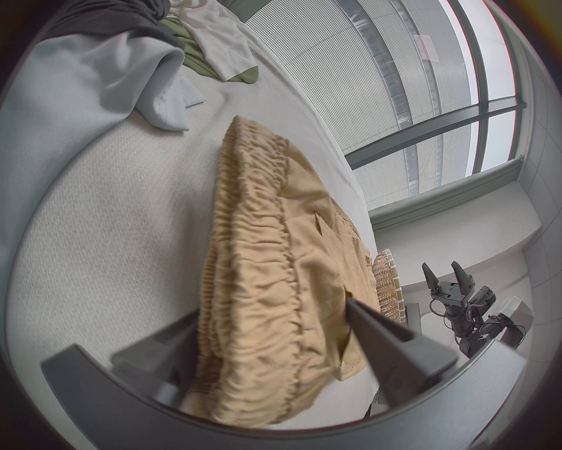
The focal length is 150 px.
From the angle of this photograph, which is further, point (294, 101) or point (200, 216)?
point (294, 101)

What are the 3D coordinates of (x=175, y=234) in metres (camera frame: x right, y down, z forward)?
(-0.052, 0.004, 0.066)

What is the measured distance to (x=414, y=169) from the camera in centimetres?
113.4

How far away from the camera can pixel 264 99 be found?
0.642 ft

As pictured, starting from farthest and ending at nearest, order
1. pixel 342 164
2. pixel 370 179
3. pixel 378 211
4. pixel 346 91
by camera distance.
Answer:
pixel 378 211, pixel 370 179, pixel 346 91, pixel 342 164

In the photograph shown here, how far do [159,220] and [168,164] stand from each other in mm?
33

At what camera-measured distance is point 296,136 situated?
0.803 feet

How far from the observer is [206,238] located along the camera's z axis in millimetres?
79

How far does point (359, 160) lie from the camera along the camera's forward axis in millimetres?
1182

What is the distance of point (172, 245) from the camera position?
6.3cm

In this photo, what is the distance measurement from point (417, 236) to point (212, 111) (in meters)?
2.23

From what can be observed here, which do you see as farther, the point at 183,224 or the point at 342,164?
the point at 342,164

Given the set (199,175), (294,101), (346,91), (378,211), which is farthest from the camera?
(378,211)

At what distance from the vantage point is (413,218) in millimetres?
1511

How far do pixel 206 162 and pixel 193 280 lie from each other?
7.4cm

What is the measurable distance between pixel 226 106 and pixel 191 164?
0.09 metres

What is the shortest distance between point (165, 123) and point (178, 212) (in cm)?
5.6

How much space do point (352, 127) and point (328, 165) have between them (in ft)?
3.44

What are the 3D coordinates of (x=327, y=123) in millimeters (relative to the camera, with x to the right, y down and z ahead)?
(373, -803, 1027)

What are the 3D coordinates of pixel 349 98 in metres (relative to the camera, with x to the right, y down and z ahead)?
(0.501, -0.924, 0.843)

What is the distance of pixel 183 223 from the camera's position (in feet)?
0.23

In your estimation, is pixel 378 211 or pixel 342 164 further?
pixel 378 211

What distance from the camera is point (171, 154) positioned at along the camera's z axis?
7.2cm
